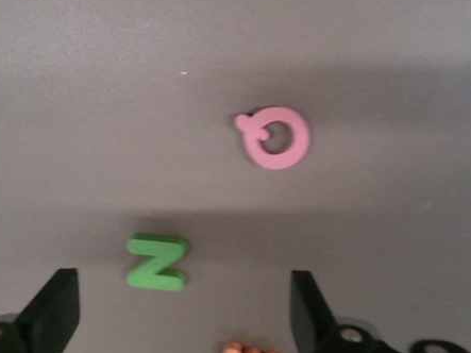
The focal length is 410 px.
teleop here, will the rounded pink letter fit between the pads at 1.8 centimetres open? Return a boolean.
false
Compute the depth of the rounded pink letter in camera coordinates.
approx. 21.2 centimetres
